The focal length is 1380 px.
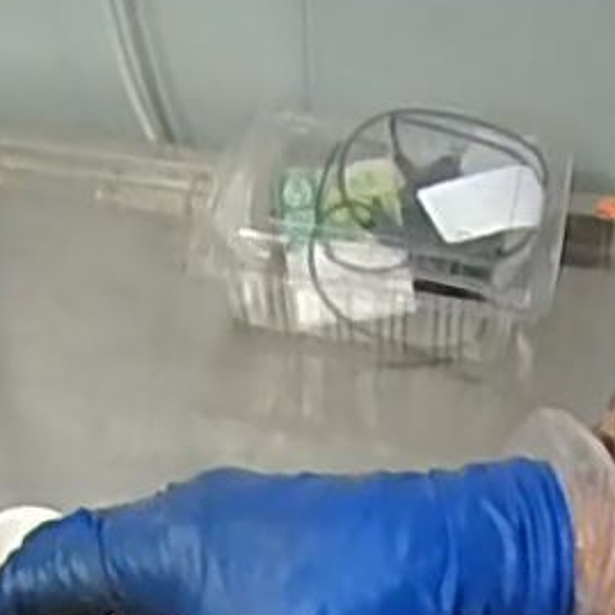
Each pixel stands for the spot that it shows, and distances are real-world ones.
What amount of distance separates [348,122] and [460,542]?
1.503ft

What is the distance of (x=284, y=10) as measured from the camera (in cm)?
70.4

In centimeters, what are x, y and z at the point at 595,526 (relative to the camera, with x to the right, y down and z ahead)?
(6.6, 5.1, 32.8)

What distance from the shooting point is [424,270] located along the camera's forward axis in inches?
24.94

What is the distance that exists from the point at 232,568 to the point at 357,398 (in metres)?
0.379

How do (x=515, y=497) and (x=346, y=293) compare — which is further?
(x=346, y=293)

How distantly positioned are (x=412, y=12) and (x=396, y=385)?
184mm

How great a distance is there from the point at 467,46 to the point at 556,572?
418 millimetres

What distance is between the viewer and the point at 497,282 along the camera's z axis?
2.103 feet

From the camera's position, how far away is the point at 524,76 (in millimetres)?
709

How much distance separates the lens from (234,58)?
2.407ft

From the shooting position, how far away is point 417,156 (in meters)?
0.717

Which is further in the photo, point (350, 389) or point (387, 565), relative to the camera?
point (350, 389)

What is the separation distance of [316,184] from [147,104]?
4.77 inches

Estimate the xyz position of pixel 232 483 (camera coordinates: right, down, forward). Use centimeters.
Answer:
(-2.0, 4.5, 35.7)

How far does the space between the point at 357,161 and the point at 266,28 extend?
0.084m

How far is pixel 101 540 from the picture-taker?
336 mm

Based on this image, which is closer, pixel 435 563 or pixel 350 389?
pixel 435 563

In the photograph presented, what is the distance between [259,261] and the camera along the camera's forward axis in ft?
2.148

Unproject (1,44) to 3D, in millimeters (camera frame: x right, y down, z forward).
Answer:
(-171, -147, 758)

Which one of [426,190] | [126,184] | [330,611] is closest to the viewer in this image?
[330,611]

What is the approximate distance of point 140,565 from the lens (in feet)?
1.084

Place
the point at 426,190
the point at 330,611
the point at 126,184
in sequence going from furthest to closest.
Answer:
1. the point at 126,184
2. the point at 426,190
3. the point at 330,611
